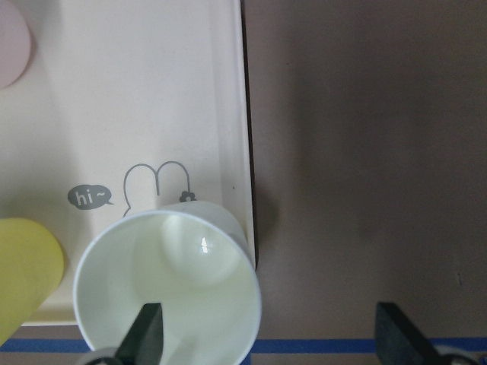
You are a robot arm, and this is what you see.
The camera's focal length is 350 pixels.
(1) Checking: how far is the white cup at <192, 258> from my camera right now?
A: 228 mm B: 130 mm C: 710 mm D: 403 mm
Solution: A
